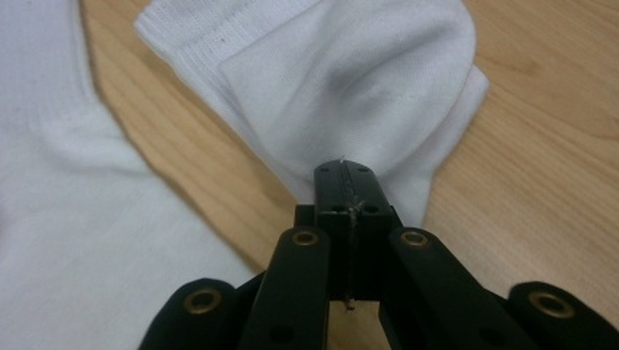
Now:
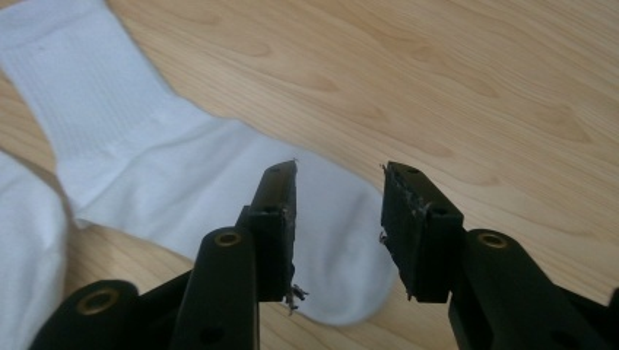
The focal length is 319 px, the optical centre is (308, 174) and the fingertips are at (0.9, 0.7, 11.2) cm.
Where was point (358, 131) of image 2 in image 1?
out of view
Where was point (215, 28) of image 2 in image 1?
[531, 79]
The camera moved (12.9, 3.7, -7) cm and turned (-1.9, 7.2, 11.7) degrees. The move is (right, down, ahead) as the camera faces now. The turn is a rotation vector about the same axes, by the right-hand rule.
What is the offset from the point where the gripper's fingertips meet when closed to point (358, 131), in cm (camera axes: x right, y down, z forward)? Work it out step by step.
Match in image 1: out of view, so can't triangulate
Estimated depth ≈ 20.1 cm
Right of the camera = (x − centre x) × depth ÷ focal length = (358 − 308) × 20.1 ÷ 319 = 3.2 cm
Down from the camera = (y − centre y) × depth ÷ focal length = (131 − 174) × 20.1 ÷ 319 = -2.7 cm
Offset = (right, down, depth) − fingertips = (3.2, -2.7, 20.1) − (0.9, 0.7, 11.2) = (2.3, -3.4, 8.9) cm
Between the fingers? no
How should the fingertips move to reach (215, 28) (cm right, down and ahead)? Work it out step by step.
Match in image 1: (531, 79)
Lens distortion: small
Corrected for the turn = (531, 79) rotated by (1.9, -7.2, -11.7) degrees = (456, 38)
Disparity in x = 456 − 215 = 241 px
Pixels from centre = 456 − 308 = 148 px
Depth = (focal length × move right − pixels from centre × move ahead) ÷ disparity = (319 × 12.9 − 148 × (-7)) ÷ 241 = (4115.1 − (-1036)) ÷ 241 = 5151.1 ÷ 241 = 21.4 cm
Right of the camera = (x − centre x) × depth ÷ focal length = (215 − 308) × 21.4 ÷ 319 = -6.2 cm
Down from the camera = (y − centre y) × depth ÷ focal length = (28 − 174) × 21.4 ÷ 319 = -9.8 cm
Offset = (right, down, depth) − fingertips = (-6.2, -9.8, 21.4) − (0.9, 0.7, 11.2) = (-7.1, -10.5, 10.2) cm
Between the fingers? no
